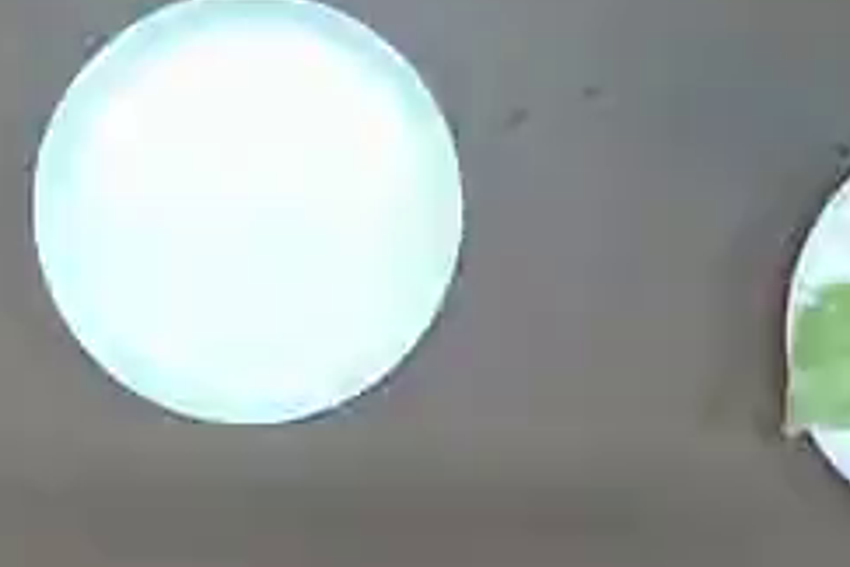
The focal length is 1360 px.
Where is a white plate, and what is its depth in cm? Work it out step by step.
Location: (243, 194)
Opposite edges: (33, 208), (459, 208)
Span in the image = 459 - 33 = 426 px
Physical span ≈ 18.5 cm
Depth = focal length * physical span / span in the image = 1360 * 18.5 / 426 = 59.1 cm
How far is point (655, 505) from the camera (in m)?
0.611
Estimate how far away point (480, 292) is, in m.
0.602
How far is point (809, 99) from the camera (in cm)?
58.7
